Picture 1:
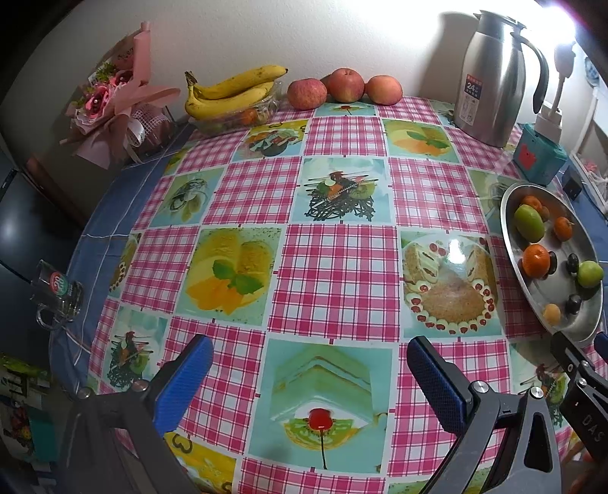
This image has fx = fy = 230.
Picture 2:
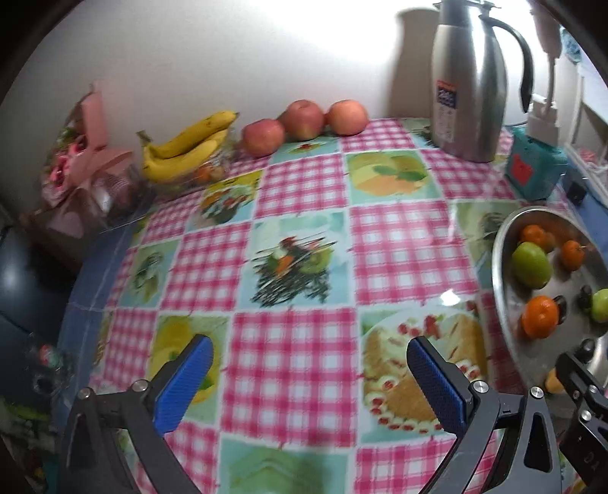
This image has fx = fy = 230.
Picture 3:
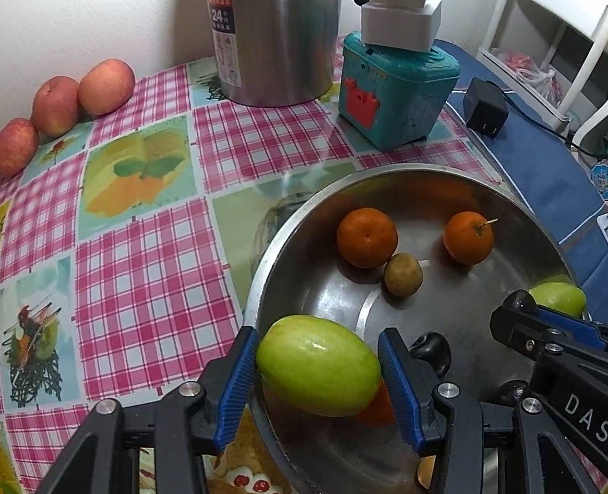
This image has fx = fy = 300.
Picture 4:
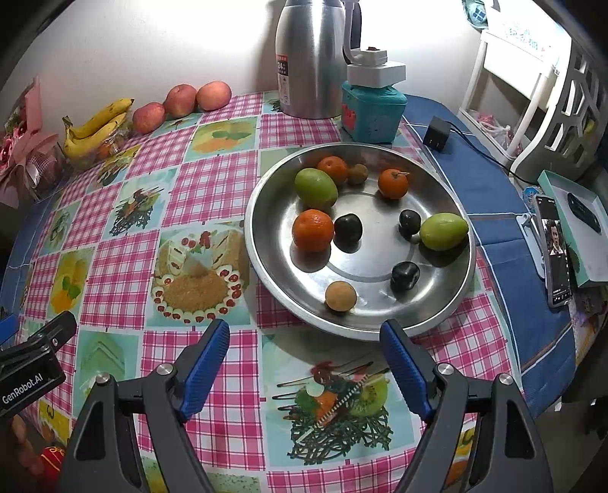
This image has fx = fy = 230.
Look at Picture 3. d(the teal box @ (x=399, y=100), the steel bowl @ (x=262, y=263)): 15.2 centimetres
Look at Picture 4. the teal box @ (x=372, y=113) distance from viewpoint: 26.0 centimetres
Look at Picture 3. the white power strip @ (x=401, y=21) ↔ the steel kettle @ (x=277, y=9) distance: 10.4 centimetres
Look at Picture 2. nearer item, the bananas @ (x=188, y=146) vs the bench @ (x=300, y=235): the bench
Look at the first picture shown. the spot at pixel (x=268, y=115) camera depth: 37.4 centimetres
